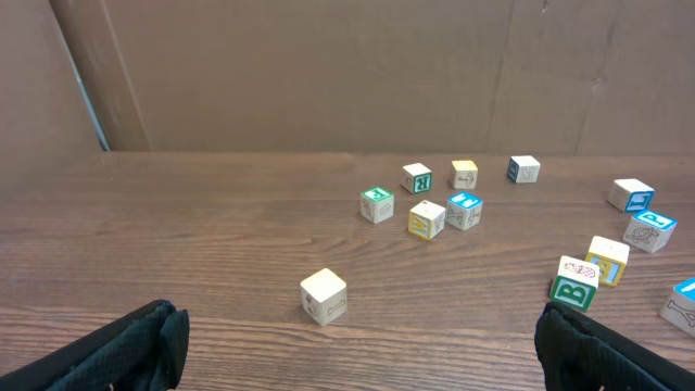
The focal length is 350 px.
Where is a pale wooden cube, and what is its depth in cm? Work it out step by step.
Location: (324, 288)
Edges: (311, 275), (337, 316)
Span in the image = sqrt((337 - 311)**2 + (316 - 275)**2) = 49 px
Actual span ~ 4.2 cm
Depth = focal length * actual span / span in the image = 350 * 4.2 / 49 = 30.0 cm
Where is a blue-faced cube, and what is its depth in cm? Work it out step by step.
Location: (653, 226)
Edges: (641, 247), (657, 213)
Span in the image = sqrt((657 - 641)**2 + (247 - 213)**2) = 38 px
Actual span ~ 4.0 cm
Depth = focal length * actual span / span in the image = 350 * 4.0 / 38 = 36.8 cm
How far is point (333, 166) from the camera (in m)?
0.58
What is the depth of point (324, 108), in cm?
61.3
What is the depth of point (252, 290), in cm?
33.9
